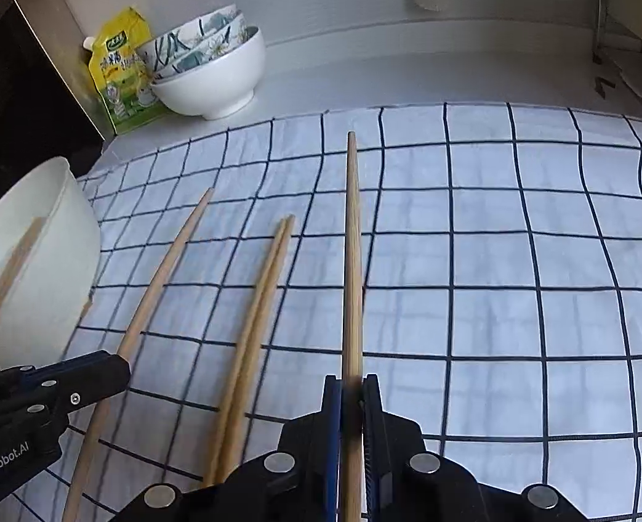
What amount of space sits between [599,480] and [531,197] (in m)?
0.17

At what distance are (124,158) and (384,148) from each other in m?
0.35

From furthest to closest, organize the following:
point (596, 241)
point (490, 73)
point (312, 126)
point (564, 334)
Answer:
point (490, 73) > point (312, 126) > point (596, 241) > point (564, 334)

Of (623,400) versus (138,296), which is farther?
(138,296)

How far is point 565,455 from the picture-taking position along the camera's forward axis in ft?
0.39

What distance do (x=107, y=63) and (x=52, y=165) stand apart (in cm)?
21.9

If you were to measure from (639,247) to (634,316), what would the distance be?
0.165 ft

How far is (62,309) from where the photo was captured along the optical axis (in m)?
0.23

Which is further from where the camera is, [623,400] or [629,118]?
[629,118]

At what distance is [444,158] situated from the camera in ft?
0.80

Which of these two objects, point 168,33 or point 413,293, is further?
point 168,33

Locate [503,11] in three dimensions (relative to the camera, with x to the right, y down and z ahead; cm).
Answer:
(19.1, -28.4, 31.6)

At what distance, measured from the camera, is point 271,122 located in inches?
11.91

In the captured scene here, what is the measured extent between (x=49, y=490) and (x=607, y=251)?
15.32 inches

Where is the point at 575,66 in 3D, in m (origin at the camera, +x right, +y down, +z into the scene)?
(0.266, -0.221, 0.303)

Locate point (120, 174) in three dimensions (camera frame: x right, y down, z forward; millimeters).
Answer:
(-223, -101, 373)

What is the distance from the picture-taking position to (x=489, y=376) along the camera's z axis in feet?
0.51

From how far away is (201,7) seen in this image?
0.38 metres

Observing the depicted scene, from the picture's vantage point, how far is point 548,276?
0.570 ft

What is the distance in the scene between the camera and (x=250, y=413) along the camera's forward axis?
0.18 meters

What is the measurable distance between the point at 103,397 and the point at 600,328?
0.24m

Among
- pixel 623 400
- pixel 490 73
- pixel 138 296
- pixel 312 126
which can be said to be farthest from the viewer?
pixel 490 73

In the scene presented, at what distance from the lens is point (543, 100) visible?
10.87 inches
